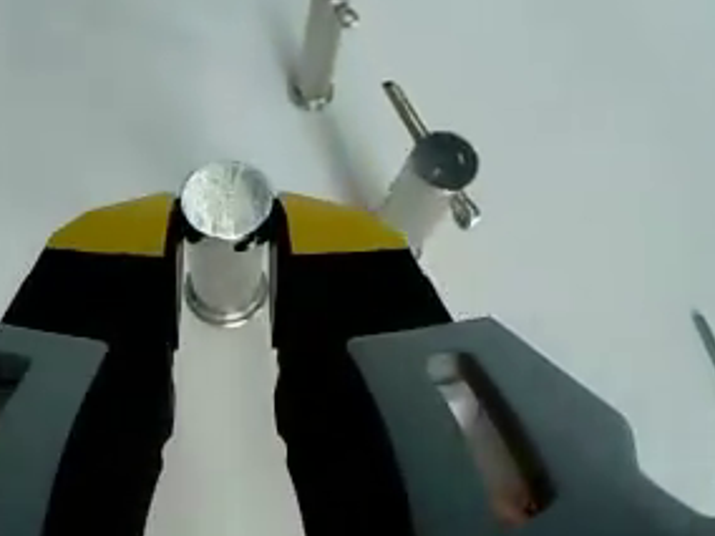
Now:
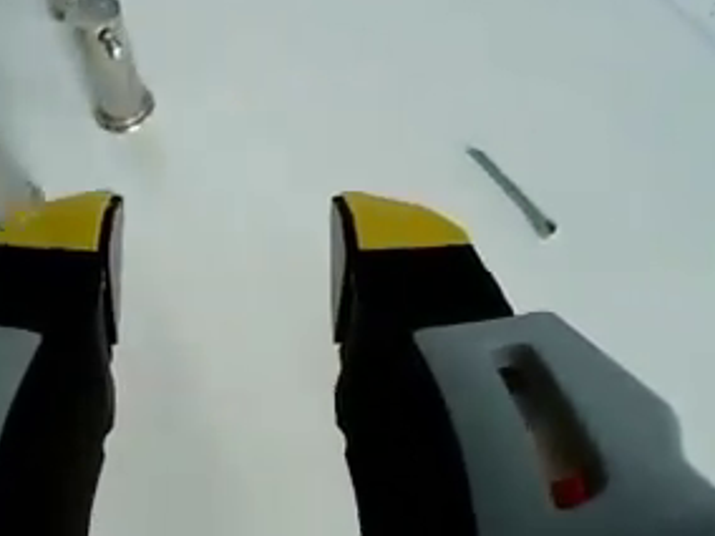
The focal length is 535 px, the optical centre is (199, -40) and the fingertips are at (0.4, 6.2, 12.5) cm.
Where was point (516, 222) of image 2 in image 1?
[709, 383]
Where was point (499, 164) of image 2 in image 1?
[712, 329]
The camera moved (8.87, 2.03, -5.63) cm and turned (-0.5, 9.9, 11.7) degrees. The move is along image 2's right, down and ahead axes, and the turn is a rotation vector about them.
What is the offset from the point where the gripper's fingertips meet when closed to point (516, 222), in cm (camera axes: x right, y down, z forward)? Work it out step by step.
Same point in image 1: (709, 383)
Lens distortion: too large to triangulate
Depth ≈ 16.5 cm
Right of the camera ≈ 12.5 cm
Down from the camera ≈ 10.3 cm
From the fingertips = (right, down, depth) - fingertips = (12.5, 10.3, 16.5) - (0.4, 6.2, 12.5) = (12.1, 4.1, 4.0) cm
Would the fingertips close on that exact spot? no
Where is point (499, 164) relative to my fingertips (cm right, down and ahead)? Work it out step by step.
Same point in image 1: (712, 329)
Lens distortion: too large to triangulate
Depth ≈ 18.6 cm
Right of the camera ≈ 12.5 cm
Down from the camera ≈ 8.5 cm
From the fingertips = (right, down, depth) - fingertips = (12.5, 8.5, 18.6) - (0.4, 6.2, 12.5) = (12.1, 2.3, 6.1) cm
Would the fingertips close on that exact spot? no
